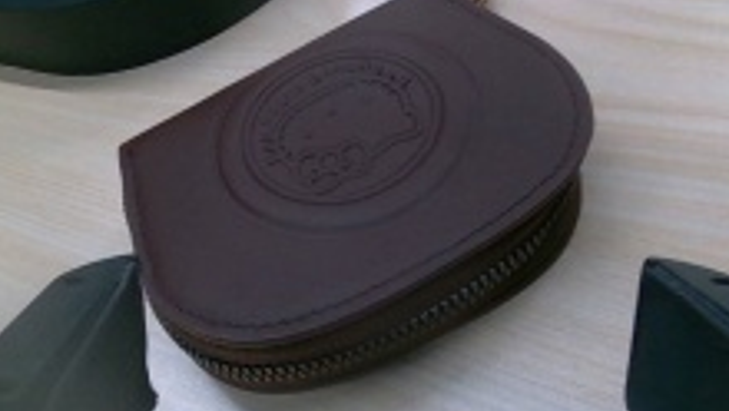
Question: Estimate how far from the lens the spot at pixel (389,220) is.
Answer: About 6 inches.

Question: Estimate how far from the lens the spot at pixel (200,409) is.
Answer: About 6 inches.

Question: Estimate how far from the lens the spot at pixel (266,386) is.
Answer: About 6 inches.

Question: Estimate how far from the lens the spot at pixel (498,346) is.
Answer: About 6 inches.

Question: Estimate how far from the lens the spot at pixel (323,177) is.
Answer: About 6 inches.

